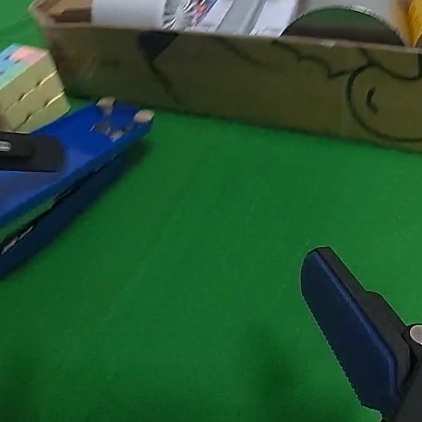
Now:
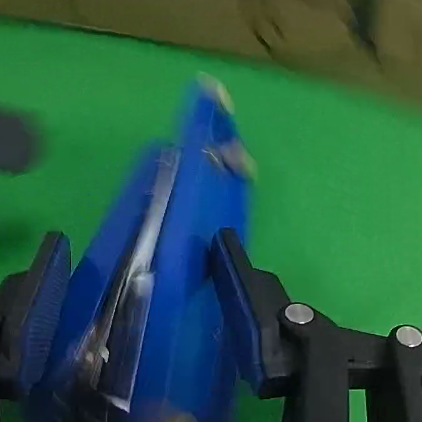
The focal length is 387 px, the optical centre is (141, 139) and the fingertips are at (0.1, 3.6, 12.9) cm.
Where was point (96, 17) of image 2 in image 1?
[191, 100]
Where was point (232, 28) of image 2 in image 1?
[324, 107]
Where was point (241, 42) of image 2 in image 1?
[332, 119]
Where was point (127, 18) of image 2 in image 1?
[223, 103]
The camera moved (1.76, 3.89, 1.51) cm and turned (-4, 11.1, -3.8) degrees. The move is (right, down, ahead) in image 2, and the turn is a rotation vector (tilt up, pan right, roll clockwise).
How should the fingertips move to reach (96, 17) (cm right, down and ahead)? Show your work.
In image 1: (191, 100)
Lens distortion: too large to triangulate
Depth ≈ 26.0 cm
Right of the camera ≈ -3.2 cm
Down from the camera ≈ -8.6 cm
From the fingertips = (right, down, depth) − fingertips = (-3.2, -8.6, 26.0) − (0.1, 3.6, 12.9) = (-3.3, -12.2, 13.1) cm
If I closed now, would that point be between the fingertips? no
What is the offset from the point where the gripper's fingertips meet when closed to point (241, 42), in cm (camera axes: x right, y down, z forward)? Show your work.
In image 1: (332, 119)
Lens distortion: too large to triangulate
Depth ≈ 23.0 cm
Right of the camera ≈ 6.3 cm
Down from the camera ≈ -6.1 cm
From the fingertips = (right, down, depth) − fingertips = (6.3, -6.1, 23.0) − (0.1, 3.6, 12.9) = (6.2, -9.7, 10.1) cm
If I closed now, would that point be between the fingertips? no
